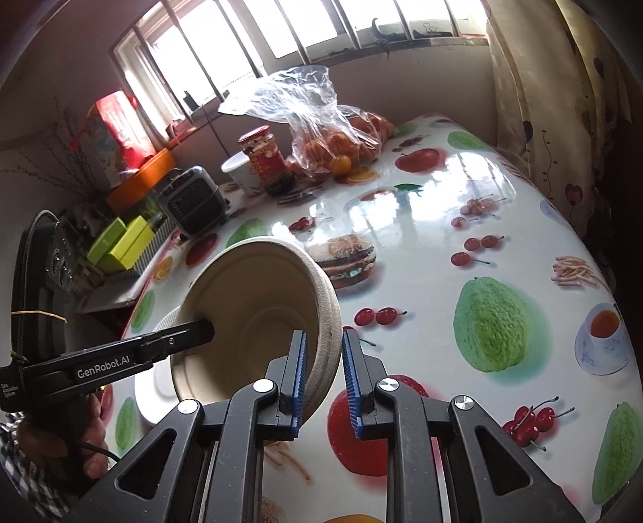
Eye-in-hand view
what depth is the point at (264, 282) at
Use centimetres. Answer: 17.7 cm
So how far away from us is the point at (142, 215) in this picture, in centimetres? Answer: 64.8 cm
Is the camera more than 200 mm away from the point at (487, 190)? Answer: Yes
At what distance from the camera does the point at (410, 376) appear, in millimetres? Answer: 173 mm
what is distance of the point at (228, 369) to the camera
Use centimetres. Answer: 16.9 cm
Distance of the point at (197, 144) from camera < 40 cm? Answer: No
